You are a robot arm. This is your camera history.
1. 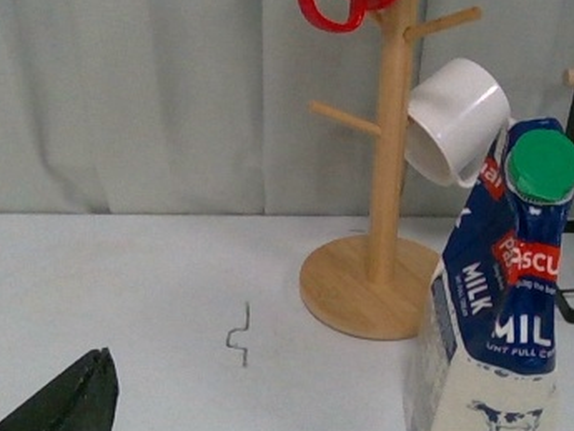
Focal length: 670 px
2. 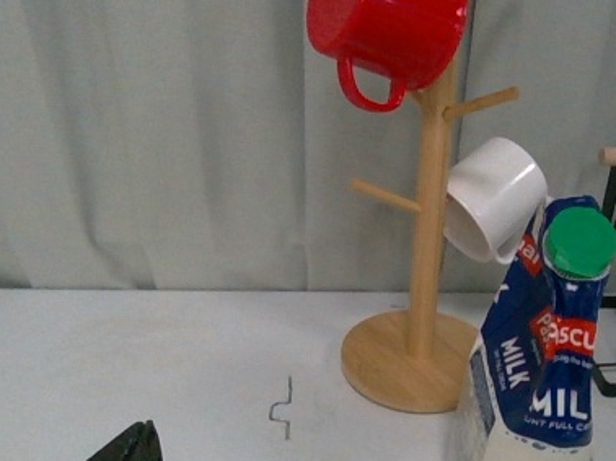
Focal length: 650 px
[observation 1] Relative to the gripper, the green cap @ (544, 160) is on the right.
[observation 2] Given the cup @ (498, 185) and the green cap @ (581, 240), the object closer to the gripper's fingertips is the green cap.
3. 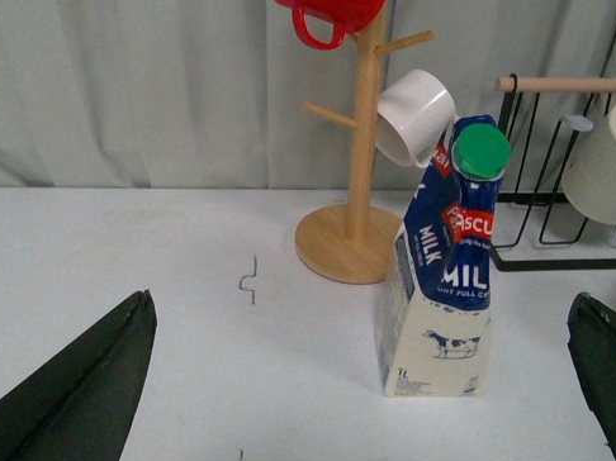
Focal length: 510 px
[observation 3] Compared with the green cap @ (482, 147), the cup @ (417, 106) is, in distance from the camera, farther.
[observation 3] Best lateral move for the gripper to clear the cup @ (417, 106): left.
